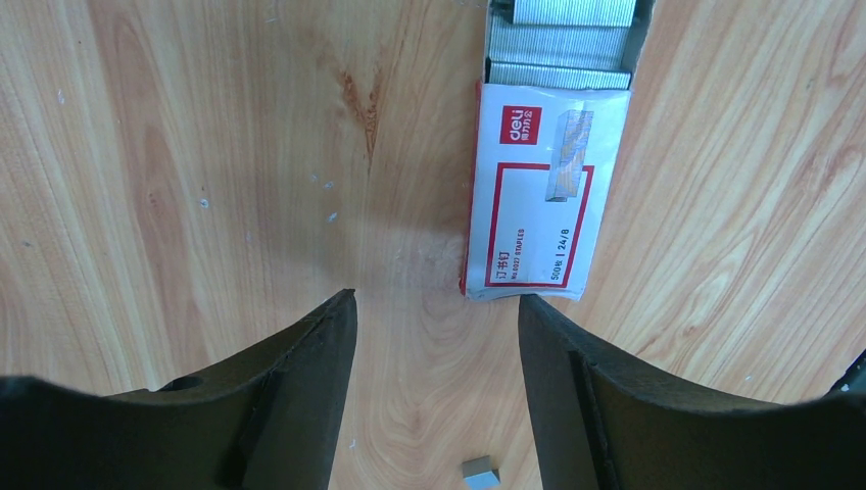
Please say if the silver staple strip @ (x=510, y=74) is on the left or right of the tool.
right
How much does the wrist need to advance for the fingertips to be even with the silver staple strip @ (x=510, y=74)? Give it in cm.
2.2
